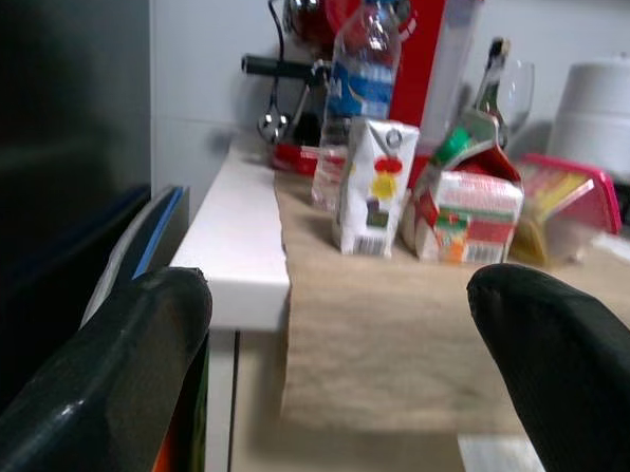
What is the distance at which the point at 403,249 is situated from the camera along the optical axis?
0.336m

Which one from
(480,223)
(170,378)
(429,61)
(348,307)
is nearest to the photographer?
(170,378)

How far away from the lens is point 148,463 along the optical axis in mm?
71

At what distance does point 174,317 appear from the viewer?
8.1cm

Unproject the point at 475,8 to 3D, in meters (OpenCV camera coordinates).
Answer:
(0.210, -0.297, 0.560)

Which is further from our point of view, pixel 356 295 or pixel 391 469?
pixel 391 469

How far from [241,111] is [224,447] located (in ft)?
1.871

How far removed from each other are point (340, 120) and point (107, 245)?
0.314m

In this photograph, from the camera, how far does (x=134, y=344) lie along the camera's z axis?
6.4 cm

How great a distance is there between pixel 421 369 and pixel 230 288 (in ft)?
0.435

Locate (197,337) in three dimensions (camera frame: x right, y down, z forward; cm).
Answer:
(-2.6, 2.2, 9.4)

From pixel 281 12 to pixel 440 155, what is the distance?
44.1 cm

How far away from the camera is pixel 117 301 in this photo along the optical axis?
73 millimetres

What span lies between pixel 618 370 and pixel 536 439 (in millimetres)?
26

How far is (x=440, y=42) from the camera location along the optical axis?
557mm

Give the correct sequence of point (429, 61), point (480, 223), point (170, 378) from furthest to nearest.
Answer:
point (429, 61)
point (480, 223)
point (170, 378)

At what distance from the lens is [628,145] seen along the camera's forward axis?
0.608 m

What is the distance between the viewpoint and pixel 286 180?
0.545m

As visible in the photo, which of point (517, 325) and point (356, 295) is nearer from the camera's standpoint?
point (517, 325)

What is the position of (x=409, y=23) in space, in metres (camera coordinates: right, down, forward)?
(0.118, -0.262, 0.528)

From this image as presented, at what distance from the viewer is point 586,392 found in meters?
0.064

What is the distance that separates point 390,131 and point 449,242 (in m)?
0.093

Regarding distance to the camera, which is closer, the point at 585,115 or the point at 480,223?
the point at 480,223
